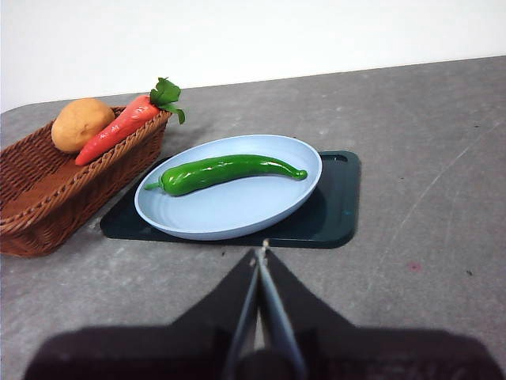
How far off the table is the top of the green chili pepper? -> 3.4 centimetres
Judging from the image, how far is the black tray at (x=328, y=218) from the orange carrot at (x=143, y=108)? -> 30.0 centimetres
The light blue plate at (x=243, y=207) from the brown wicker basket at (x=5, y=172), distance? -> 32.1 centimetres
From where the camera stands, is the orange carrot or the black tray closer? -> the black tray
